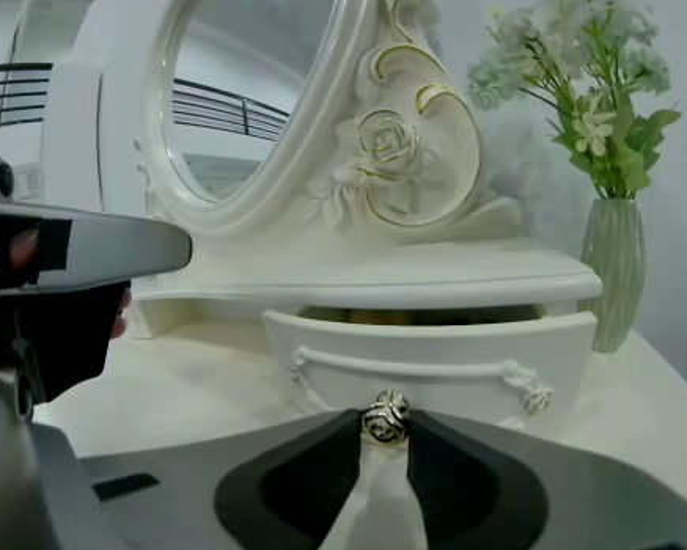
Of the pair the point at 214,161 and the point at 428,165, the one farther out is the point at 214,161.
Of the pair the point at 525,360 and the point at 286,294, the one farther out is the point at 286,294.
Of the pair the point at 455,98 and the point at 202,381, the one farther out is the point at 202,381.
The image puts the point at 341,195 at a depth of 25.0 cm.
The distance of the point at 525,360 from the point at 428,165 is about 18.0 cm.
